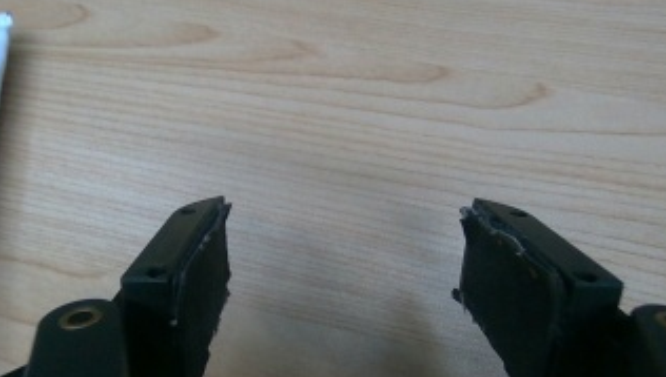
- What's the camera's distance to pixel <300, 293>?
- 123mm.
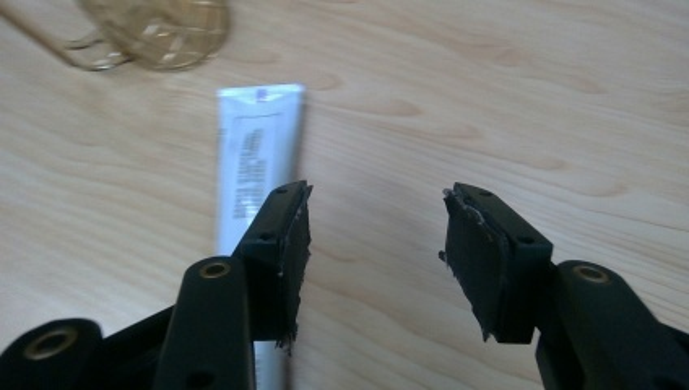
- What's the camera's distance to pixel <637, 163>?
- 194mm.
